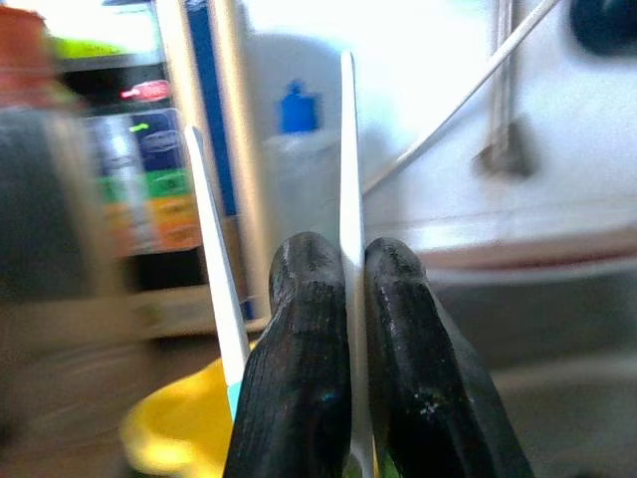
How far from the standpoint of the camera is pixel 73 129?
245 millimetres

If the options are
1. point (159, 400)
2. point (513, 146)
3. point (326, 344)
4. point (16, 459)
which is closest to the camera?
point (326, 344)

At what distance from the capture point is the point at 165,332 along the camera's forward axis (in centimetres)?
32.6

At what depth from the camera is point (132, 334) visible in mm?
299

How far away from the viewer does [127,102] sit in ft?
0.886

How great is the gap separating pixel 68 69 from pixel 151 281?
156 millimetres

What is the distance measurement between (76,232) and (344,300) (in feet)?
0.792

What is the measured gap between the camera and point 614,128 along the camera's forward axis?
0.508m

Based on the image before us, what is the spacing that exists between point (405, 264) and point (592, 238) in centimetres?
56.8

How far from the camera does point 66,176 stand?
24.1 cm

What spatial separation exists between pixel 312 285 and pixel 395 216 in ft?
1.463

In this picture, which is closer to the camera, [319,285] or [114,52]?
[319,285]

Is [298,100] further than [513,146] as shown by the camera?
No

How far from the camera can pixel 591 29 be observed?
17.98 inches

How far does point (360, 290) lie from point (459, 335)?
0.027 m

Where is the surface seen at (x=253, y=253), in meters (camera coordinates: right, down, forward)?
(-0.054, 0.011, 0.313)

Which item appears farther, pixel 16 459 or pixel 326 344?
pixel 16 459

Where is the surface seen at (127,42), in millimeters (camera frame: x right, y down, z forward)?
(-127, -127, 260)

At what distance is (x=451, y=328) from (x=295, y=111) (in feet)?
0.845

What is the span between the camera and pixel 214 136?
0.924 feet

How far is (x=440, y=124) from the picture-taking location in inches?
17.95

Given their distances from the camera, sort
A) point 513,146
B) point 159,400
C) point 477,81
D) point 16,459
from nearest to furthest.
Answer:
point 159,400 → point 16,459 → point 477,81 → point 513,146

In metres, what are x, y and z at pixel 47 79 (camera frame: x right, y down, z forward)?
(-0.158, -0.091, 0.229)
